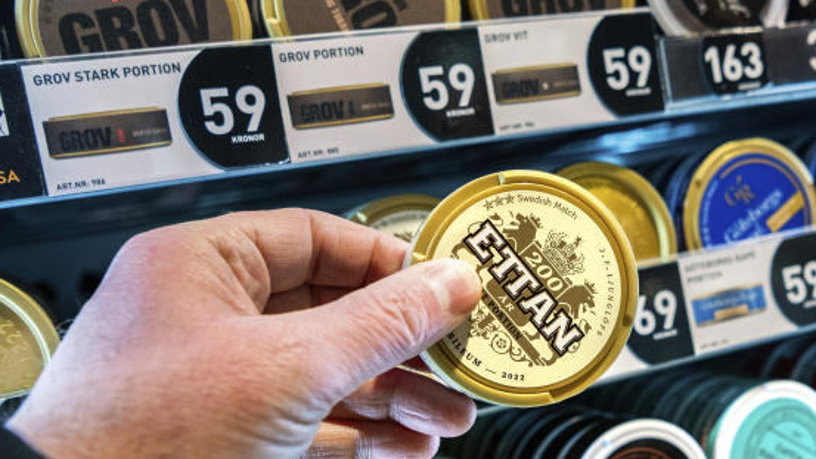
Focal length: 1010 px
### Which lies at the greater depth: the price tag near column 570, row 70 or the gold foil lid near column 531, row 288?
The price tag

### How far off is the point at column 16, row 321 from whoever took this picture? A rough figure will do.
12 inches

### Along the viewing direction, how far away is the point at column 208, row 73? A rough figure will do.
12 inches

### Estimate how far from the lens the point at column 8, row 303 is. A rough figure will do.
12 inches

### how far away is the point at column 567, row 77 from the camera in this shot
A rough figure will do.
14 inches

### I'm wondering how far the gold foil lid near column 531, row 288 is from the price tag near column 570, row 70. A rough figure will do.
4 inches

